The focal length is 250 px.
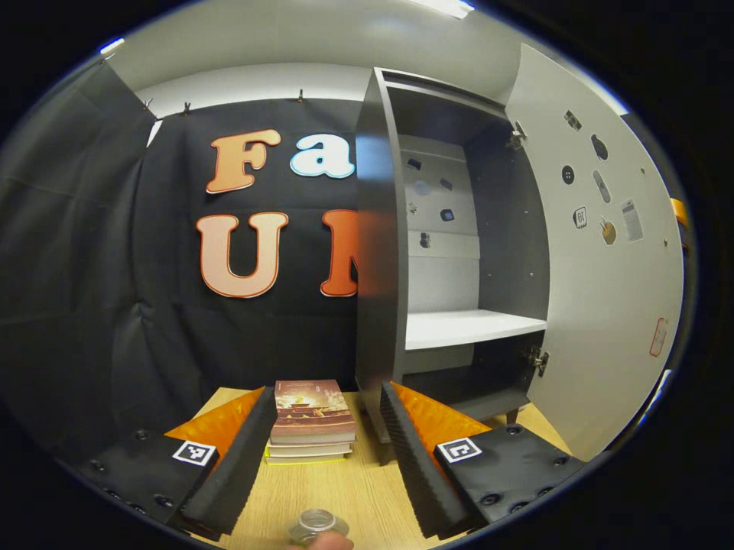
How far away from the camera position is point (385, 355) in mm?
383

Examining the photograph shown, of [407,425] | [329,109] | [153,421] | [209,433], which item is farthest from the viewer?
[329,109]

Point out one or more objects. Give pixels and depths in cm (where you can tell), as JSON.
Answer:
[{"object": "bottle", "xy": [317, 524]}, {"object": "dark cabinet", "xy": [377, 253], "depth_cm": 46.8}, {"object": "table", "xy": [336, 489]}]

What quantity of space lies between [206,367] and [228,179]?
77.8 cm

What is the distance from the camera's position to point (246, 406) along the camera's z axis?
0.340 ft

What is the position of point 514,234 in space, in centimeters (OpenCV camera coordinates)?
(38.4, -11.6, 53.9)

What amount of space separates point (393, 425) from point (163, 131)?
1.207 meters

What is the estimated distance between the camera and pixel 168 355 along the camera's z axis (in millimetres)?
619

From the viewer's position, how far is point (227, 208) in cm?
68.0

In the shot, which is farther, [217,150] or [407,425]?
[217,150]

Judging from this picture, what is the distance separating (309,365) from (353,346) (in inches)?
6.49

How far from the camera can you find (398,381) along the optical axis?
1.095ft

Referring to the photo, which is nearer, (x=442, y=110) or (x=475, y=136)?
(x=442, y=110)

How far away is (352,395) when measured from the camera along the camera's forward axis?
72.5 centimetres

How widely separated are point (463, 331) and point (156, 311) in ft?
2.978

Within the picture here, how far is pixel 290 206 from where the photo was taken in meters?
0.719

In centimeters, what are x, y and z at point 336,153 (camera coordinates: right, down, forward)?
(-9.3, -49.0, 76.6)

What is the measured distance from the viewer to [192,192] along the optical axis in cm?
65.2
